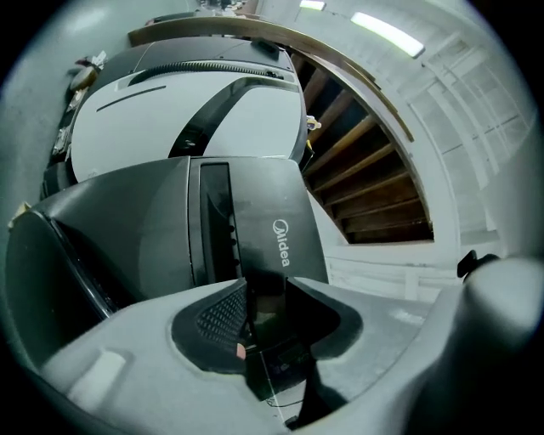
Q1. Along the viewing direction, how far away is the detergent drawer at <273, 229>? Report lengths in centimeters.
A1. 11.4 cm

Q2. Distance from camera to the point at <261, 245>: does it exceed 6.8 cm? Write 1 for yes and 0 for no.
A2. 1

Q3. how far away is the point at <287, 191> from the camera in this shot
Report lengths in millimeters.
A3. 127 mm

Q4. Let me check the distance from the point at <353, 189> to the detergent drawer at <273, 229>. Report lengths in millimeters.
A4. 1572 mm

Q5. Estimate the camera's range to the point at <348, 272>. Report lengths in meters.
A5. 2.050 m

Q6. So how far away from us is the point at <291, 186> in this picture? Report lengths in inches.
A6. 5.1 in

